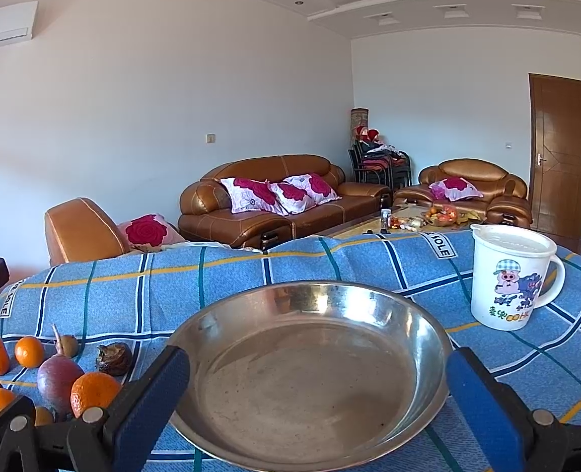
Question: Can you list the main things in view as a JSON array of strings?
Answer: ["metal bowl", "white mug", "blue patterned cloth", "orange fruits", "purple onion", "brown sofas", "floral cushions", "door", "air conditioner", "stacked chairs"]

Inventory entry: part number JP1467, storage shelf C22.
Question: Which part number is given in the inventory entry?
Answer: The part number given is JP1467.

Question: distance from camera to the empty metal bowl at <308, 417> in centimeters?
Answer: Its depth is about 19.7 cm.

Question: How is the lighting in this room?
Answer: Bright, natural-looking light

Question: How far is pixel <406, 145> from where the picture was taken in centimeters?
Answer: Roughly 403.8 cm.

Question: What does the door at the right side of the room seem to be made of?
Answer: The door seems to be made of brown wood.

